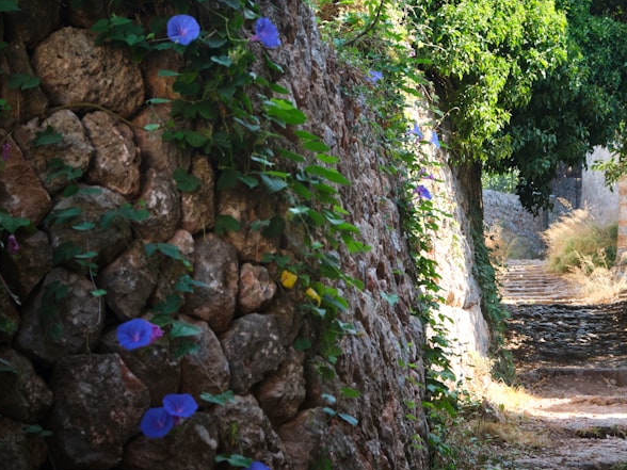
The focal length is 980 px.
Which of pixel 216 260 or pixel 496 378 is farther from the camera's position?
pixel 496 378

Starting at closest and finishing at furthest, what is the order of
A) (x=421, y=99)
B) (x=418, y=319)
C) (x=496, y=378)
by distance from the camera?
(x=418, y=319) < (x=421, y=99) < (x=496, y=378)

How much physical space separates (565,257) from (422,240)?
13429 millimetres

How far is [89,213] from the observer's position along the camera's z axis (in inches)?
87.1

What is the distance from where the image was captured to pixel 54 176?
87.4 inches

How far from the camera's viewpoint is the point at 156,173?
2.33 metres

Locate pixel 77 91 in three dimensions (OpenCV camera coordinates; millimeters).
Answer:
(-549, -336, 2329)

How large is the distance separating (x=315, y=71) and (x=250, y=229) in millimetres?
945

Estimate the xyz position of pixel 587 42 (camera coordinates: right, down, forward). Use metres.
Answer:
(2.83, -2.00, 9.94)

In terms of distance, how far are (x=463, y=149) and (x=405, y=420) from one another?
205 inches

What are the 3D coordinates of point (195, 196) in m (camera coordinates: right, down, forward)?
(-0.28, -0.09, 2.38)

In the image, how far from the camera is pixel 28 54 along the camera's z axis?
2.32m

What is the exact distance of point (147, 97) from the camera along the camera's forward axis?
7.92 feet

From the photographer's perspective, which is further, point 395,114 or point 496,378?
point 496,378

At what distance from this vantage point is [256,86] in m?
2.55

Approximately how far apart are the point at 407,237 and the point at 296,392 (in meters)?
2.32

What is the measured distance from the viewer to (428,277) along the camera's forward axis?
5.05m

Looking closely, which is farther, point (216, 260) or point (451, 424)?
point (451, 424)

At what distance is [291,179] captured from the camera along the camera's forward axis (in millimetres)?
2542

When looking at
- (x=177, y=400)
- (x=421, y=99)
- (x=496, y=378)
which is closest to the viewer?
(x=177, y=400)

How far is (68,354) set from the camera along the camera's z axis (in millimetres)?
2128

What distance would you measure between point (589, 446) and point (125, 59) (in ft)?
15.4

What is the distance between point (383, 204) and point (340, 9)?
133 cm
